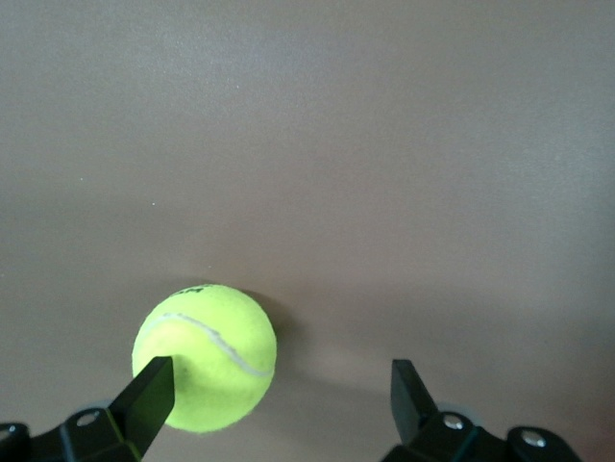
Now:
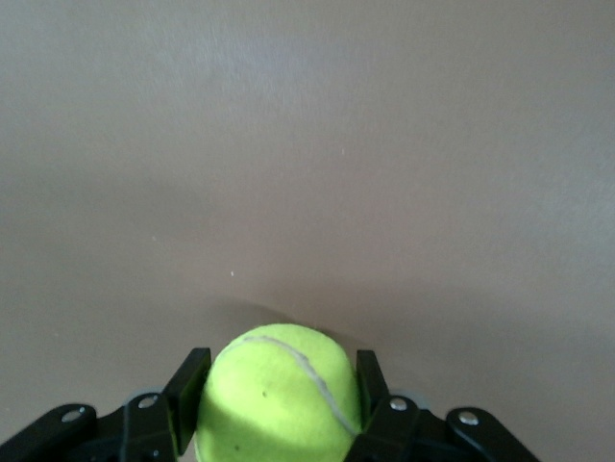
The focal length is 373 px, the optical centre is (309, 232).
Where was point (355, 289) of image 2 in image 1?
[252, 211]
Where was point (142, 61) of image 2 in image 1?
[54, 30]
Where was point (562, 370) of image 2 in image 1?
[430, 264]
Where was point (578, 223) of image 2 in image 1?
[429, 140]
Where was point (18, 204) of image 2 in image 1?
out of view
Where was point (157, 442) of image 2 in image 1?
on the gripper
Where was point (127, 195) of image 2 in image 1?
[54, 149]
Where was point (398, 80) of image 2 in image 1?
[270, 32]
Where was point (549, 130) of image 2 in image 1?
[398, 64]
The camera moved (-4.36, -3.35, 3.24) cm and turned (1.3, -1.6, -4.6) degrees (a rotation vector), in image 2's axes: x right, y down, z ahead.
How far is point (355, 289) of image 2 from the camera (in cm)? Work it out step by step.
In image 1: (252, 211)
Lens distortion: small
Without the rotation = (252, 211) rotated by (-1.3, 1.6, 4.6) degrees = (264, 215)
Shift in x = 264 - 355 = -91 px
Pixels from centre = 264 - 309 = -45 px
Depth = (focal length × move right - pixels from centre × move ahead) / shift = (373 × (-4.36) - (-45) × 3.24) / (-91) = (-1626.28 - (-145.8)) / (-91) = -1480.48 / (-91) = 16.3 cm
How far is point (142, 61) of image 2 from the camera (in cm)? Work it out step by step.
In image 1: (54, 30)
Lens distortion: small
Without the rotation = (54, 30) rotated by (-1.3, 1.6, 4.6) degrees = (88, 26)
Shift in x = 88 - 142 = -54 px
Pixels from centre = 88 - 309 = -221 px
Depth = (focal length × move right - pixels from centre × move ahead) / shift = (373 × (-4.36) - (-221) × 3.24) / (-54) = (-1626.28 - (-716.04)) / (-54) = -910.24 / (-54) = 16.9 cm
